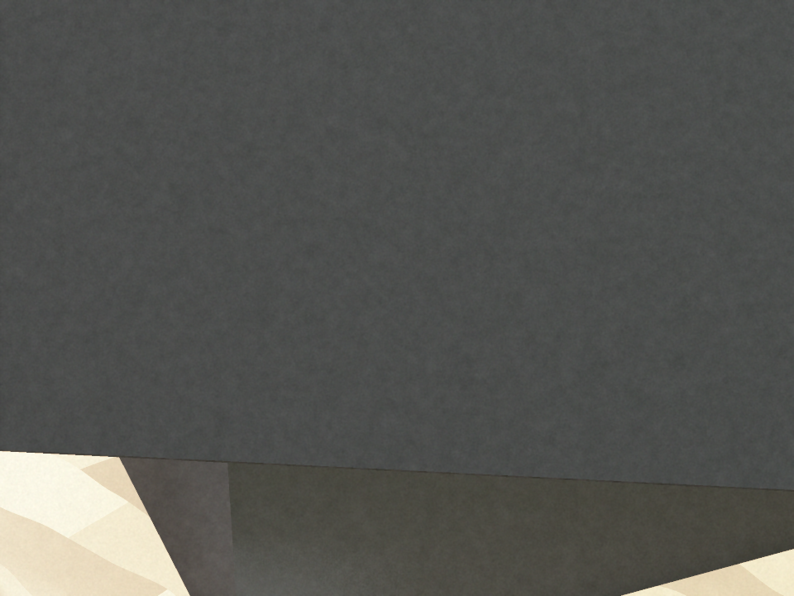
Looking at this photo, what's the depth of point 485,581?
0.434 m
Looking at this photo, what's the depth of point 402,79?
0.265 m
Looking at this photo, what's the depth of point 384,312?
0.283 m
